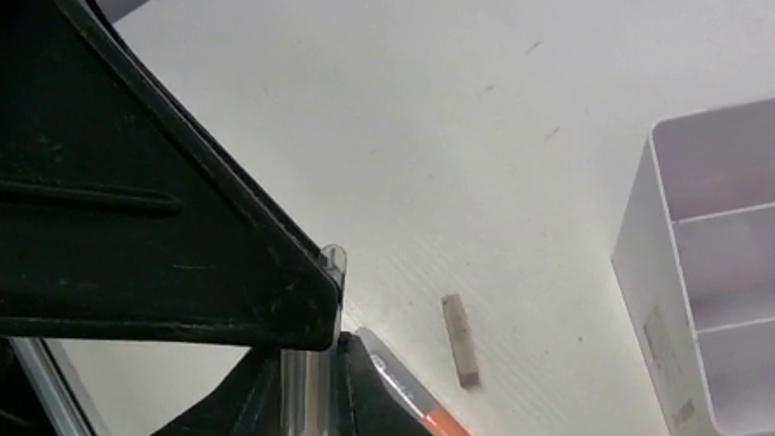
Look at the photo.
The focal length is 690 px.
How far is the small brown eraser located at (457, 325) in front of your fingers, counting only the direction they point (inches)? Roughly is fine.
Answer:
Something like 7 in.
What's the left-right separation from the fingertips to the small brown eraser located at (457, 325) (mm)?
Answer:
81 mm right.
